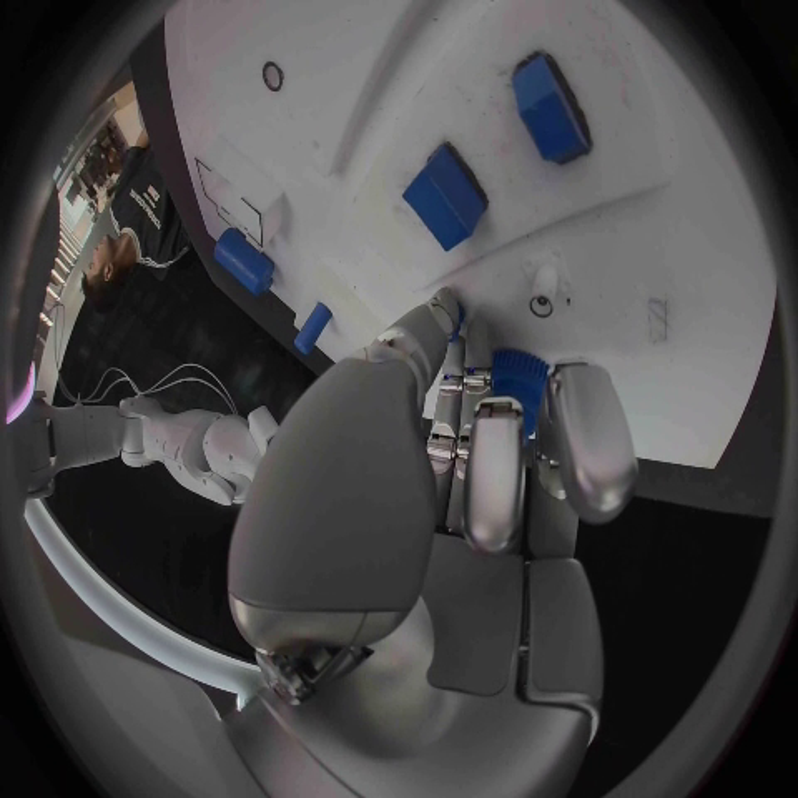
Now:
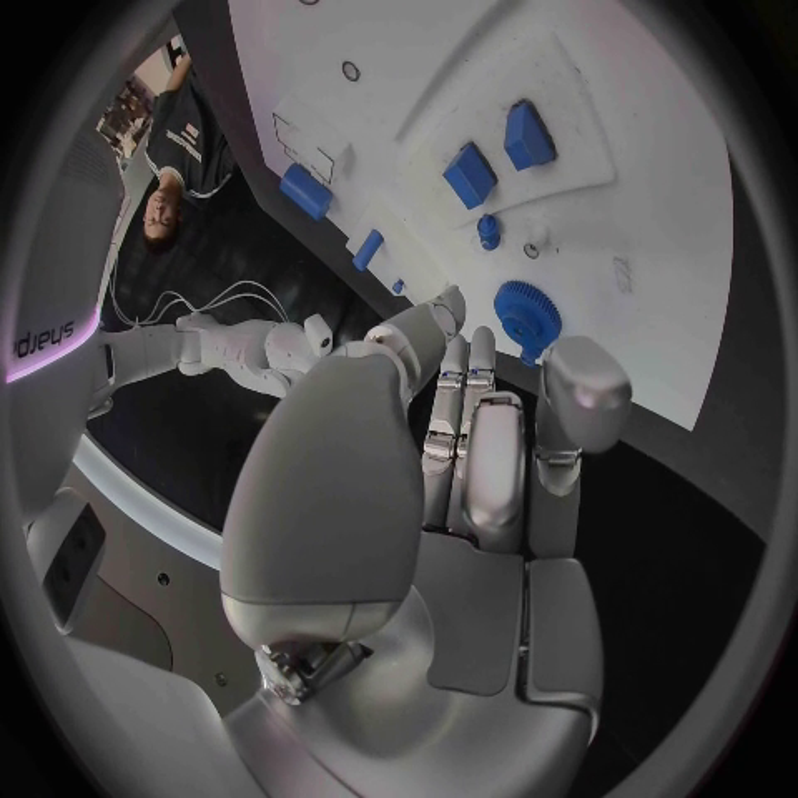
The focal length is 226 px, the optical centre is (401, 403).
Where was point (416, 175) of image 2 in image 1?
[364, 217]
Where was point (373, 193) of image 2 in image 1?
[315, 255]
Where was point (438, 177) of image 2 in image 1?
[396, 212]
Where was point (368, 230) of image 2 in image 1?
[312, 303]
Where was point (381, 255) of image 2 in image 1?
[331, 332]
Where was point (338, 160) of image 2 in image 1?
[268, 214]
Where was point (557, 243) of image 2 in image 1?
[569, 291]
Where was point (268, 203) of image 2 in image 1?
[218, 277]
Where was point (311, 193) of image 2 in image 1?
[247, 262]
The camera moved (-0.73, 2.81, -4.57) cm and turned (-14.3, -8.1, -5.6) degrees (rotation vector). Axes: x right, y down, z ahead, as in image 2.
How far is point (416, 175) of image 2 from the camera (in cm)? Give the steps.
Same point in image 1: (364, 217)
Lens distortion: too large to triangulate
Depth ≈ 11.6 cm
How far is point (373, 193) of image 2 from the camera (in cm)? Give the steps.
Same point in image 1: (315, 255)
Lens distortion: too large to triangulate
Depth ≈ 17.0 cm
